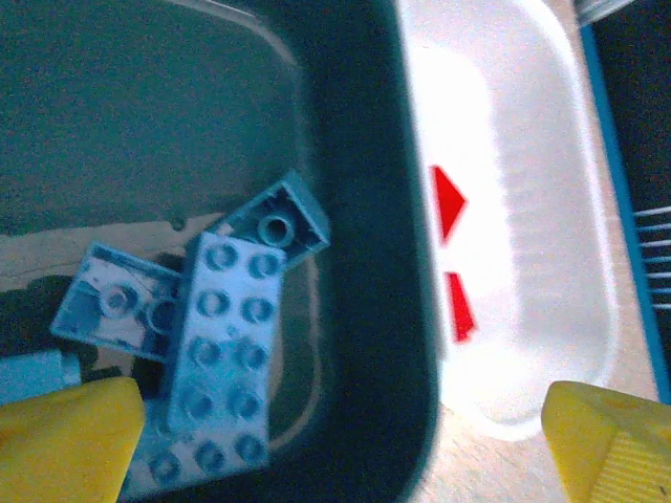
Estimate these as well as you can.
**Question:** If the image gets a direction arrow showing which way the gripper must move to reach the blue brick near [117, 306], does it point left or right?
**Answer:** left

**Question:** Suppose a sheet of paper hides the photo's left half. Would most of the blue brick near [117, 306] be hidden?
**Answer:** yes

